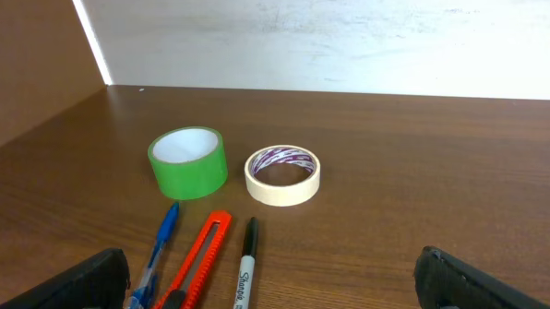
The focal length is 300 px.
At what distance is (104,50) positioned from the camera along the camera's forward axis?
67.0cm

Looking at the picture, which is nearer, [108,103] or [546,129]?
[546,129]

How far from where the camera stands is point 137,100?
624 mm

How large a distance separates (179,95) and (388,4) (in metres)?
0.431

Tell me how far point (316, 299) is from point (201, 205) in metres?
0.165

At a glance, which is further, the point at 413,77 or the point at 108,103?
the point at 108,103

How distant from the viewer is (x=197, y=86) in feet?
2.187

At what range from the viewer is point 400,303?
0.771ft

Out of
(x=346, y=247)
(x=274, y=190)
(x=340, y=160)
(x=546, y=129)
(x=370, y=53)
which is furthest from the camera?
(x=370, y=53)

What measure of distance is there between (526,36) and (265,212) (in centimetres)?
50.8

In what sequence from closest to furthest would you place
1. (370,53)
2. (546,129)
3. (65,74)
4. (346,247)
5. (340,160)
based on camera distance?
(346,247), (340,160), (546,129), (370,53), (65,74)

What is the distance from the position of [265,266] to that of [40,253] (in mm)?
227

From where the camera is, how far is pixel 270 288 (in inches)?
9.90

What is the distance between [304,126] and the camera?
48.5cm

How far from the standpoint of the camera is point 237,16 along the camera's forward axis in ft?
1.847

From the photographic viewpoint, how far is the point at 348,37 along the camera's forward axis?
53.9cm

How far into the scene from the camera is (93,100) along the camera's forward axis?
0.638 m

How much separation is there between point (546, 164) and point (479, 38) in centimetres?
23.9

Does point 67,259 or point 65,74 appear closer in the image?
point 67,259

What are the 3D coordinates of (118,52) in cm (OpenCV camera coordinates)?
(-35.0, -22.9, 66.5)

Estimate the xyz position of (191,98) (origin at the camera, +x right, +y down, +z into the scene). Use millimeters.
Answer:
(-171, -115, 613)

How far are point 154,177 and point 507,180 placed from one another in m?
0.434

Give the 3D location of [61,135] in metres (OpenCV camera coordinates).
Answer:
(-0.368, -0.033, 0.510)
